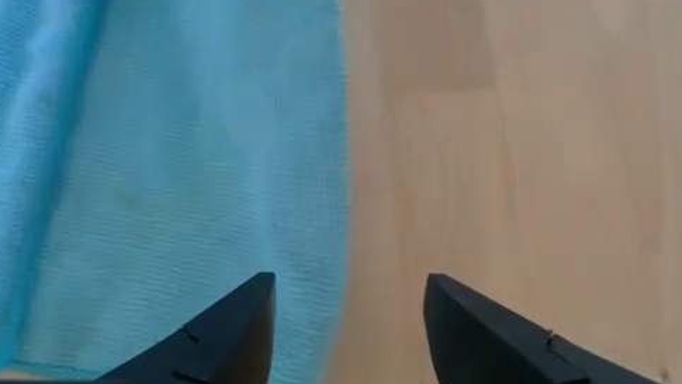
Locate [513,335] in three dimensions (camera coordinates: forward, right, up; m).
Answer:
(0.073, 0.028, -0.023)

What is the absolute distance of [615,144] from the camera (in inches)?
7.46

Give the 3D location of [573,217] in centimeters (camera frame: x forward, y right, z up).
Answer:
(18.0, 8.8, -1.0)

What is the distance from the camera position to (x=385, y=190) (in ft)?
0.568

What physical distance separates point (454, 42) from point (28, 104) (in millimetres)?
164

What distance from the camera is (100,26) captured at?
171 millimetres

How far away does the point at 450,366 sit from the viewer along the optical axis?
0.090 m

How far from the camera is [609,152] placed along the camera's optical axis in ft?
0.618

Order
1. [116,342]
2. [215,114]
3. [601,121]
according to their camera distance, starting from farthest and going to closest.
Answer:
[601,121], [215,114], [116,342]

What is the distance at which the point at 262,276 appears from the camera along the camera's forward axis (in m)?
0.101

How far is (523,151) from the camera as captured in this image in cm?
18.4

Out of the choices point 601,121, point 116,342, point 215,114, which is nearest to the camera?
point 116,342

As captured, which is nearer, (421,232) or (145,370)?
(145,370)

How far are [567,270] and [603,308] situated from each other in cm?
1.9

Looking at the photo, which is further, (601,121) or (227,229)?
(601,121)

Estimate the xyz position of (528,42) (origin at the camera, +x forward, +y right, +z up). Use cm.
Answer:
(19.7, 7.7, 6.1)

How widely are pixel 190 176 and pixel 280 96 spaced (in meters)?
0.045

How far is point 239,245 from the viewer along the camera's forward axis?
159 mm

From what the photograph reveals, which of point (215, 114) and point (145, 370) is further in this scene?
point (215, 114)

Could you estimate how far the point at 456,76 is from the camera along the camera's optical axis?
0.189 m

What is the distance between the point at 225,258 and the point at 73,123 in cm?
7.5

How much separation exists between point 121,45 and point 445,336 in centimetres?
15.7

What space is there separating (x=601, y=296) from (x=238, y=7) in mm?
175
